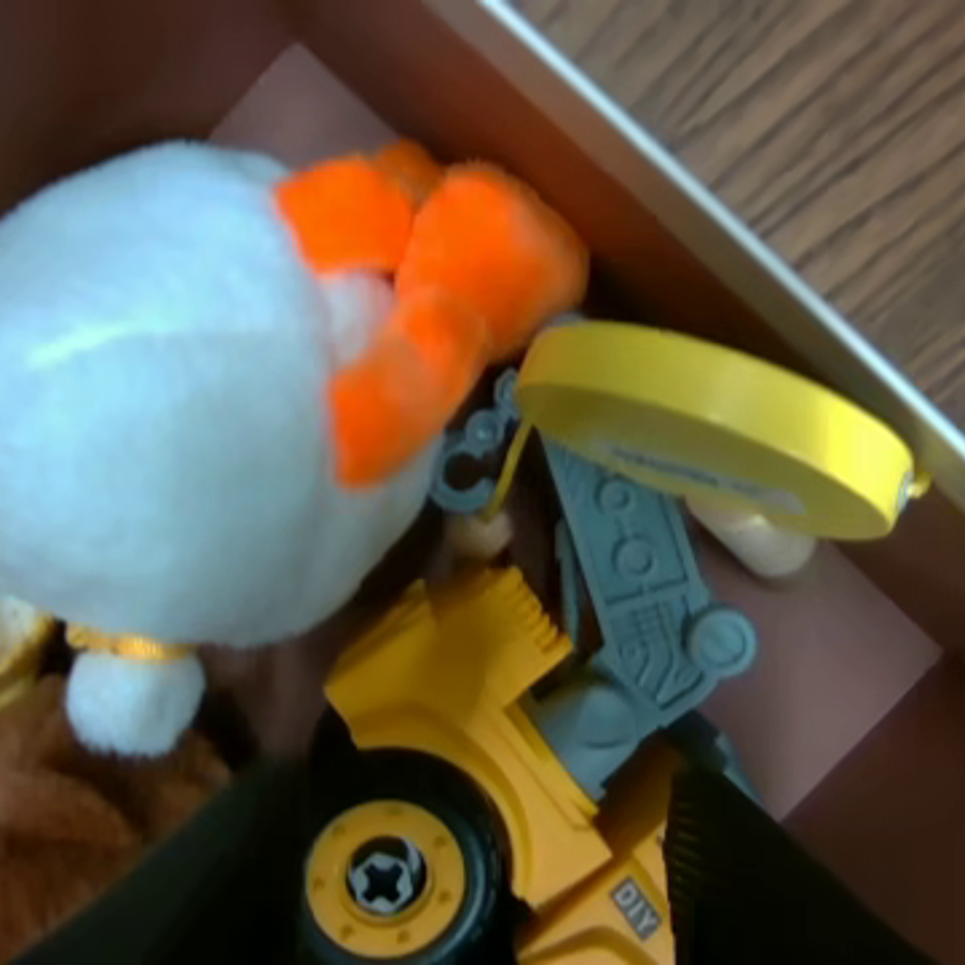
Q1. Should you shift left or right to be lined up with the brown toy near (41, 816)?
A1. Left

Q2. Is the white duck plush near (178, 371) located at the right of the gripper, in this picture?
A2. No

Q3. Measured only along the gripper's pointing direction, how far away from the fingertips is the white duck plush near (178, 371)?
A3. 3.6cm

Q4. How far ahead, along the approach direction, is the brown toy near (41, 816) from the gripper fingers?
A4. 2.1cm

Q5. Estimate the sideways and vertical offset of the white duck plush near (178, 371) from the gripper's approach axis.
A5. Left: 3.9cm, up: 3.6cm

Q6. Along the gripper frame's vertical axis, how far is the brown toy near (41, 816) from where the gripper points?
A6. Down: 2.7cm

